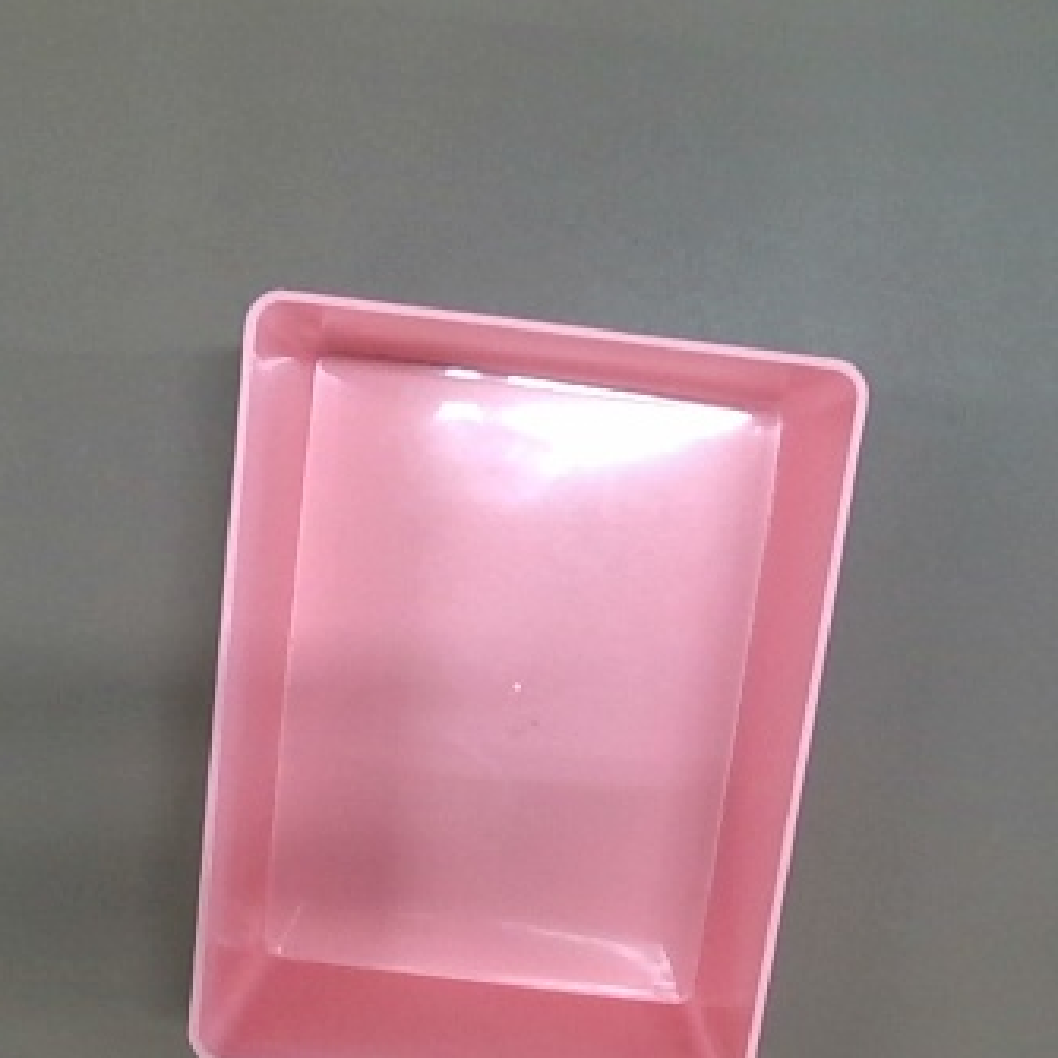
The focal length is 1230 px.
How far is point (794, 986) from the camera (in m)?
0.62
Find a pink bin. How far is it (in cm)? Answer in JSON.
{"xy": [535, 554], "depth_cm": 57.9}
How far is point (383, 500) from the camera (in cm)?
57.6
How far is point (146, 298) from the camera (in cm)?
55.8
